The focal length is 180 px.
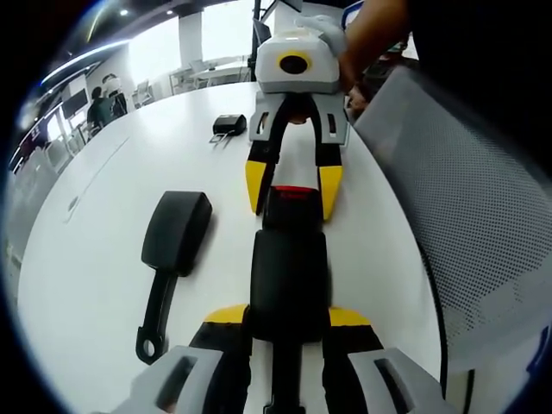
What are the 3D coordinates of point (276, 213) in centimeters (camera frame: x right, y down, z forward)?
(-0.5, -0.4, 15.0)

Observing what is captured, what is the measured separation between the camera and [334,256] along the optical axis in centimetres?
15.7

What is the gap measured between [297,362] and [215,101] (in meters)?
0.574

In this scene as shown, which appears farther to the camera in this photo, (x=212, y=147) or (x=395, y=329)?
(x=212, y=147)

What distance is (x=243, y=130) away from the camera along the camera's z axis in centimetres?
28.5

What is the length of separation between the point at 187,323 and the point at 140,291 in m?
0.059

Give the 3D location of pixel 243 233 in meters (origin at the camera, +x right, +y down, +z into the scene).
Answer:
(-0.037, 0.013, 0.167)

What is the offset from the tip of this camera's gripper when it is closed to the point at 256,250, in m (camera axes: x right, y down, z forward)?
(-0.022, -0.037, 0.008)

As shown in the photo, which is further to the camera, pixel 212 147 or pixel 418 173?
pixel 212 147

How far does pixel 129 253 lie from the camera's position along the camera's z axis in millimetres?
143

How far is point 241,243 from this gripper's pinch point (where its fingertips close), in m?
0.070

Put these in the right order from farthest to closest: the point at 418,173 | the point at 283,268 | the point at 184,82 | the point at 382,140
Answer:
the point at 184,82 > the point at 382,140 > the point at 418,173 > the point at 283,268

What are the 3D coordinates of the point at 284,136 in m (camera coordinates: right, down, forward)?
(0.002, -0.133, 0.274)

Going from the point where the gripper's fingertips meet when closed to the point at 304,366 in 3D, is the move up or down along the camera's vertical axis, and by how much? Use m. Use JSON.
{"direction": "down", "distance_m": 0.049}

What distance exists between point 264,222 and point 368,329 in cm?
11.2

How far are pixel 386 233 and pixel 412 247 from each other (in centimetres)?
3.7

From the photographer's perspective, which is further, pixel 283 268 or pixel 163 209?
pixel 163 209

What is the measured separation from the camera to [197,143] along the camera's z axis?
26.2 cm

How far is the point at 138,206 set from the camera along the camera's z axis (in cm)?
18.0

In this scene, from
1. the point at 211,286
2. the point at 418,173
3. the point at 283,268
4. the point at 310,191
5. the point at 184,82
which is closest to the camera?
the point at 283,268

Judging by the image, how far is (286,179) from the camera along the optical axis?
211mm

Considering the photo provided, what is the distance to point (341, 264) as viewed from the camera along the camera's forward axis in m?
0.152

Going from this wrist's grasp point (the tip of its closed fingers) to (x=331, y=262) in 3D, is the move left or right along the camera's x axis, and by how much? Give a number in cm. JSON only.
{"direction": "right", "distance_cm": 3.9}

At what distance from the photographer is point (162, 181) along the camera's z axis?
0.677 feet

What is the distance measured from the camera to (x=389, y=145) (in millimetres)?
236

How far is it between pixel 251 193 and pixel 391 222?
0.155 metres

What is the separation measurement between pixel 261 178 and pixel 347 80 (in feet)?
0.475
